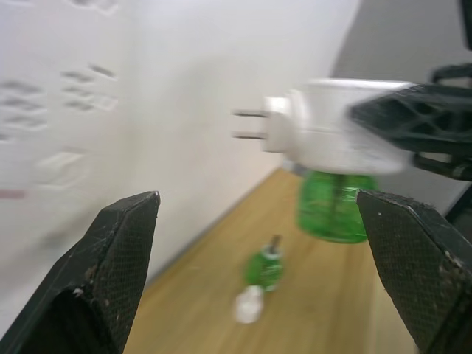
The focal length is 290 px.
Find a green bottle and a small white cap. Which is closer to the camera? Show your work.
Green bottle: at (335, 206), depth ≈ 16.1 cm
Small white cap: at (249, 303), depth ≈ 30.5 cm
Depths: 16.1 < 30.5
Closer to the camera: green bottle
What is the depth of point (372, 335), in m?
0.322
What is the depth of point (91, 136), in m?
0.143
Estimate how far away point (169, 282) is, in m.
0.331
